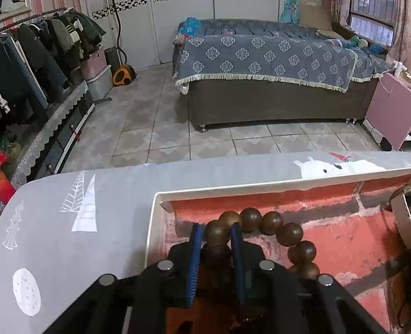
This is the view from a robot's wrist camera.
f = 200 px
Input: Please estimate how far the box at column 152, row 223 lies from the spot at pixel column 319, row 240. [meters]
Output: ~0.146 m.
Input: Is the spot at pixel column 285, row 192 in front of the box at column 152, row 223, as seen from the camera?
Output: No.
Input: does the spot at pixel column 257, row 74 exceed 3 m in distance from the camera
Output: No.
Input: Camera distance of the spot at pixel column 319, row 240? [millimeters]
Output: ~146 mm.
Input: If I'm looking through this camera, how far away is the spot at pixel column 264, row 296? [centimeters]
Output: ~5.7 cm.
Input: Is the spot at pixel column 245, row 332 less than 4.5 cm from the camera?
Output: No.
